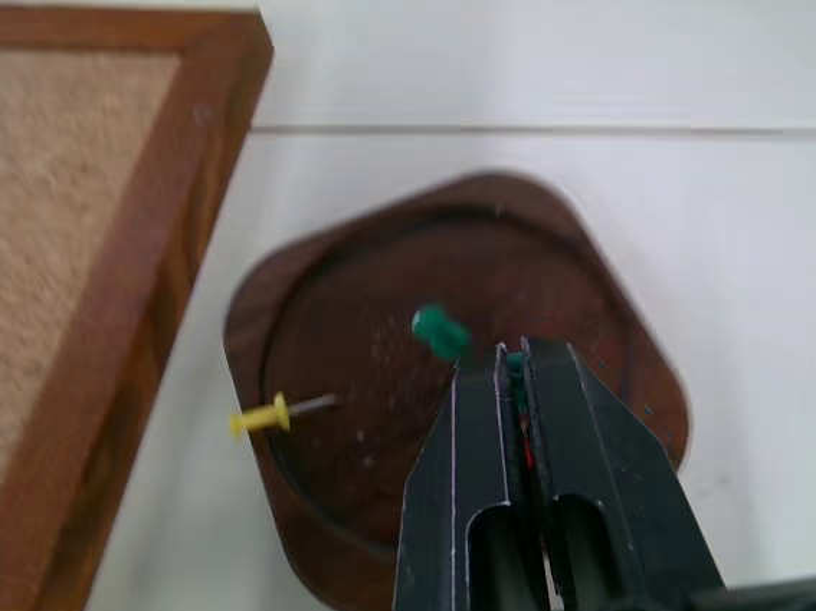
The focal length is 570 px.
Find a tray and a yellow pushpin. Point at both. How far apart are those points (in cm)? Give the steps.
Tray: pixel (361, 288), depth ≈ 14.0 cm
Yellow pushpin: pixel (268, 419), depth ≈ 12.2 cm
Offset across the image ≈ 3.5 cm
Depth offset = 14.0 - 12.2 = 1.8 cm
Straight-line distance = √(offset across the image² + depth offset²) = √(3.5² + 1.8²) = 3.9 cm
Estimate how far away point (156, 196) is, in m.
0.14
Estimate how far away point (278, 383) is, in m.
0.13
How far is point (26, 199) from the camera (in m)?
0.15
